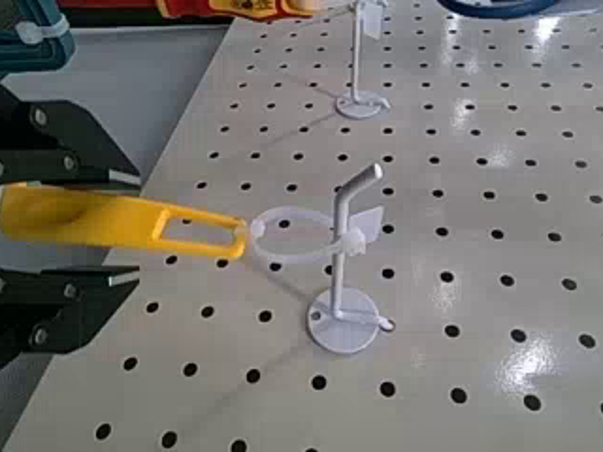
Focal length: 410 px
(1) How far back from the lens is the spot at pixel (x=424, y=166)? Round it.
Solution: The camera is 25 cm from the spot at pixel (x=424, y=166).
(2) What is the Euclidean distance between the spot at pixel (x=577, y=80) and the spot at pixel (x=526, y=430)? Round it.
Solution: Around 26 cm.
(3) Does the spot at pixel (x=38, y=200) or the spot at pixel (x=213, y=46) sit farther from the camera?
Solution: It would be the spot at pixel (x=213, y=46).
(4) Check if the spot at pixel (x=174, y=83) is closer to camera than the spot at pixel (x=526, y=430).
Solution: No
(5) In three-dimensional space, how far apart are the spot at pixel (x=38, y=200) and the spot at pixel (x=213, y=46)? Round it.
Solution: 36 cm
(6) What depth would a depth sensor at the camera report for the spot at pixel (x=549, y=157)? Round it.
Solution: It's about 25 cm away.
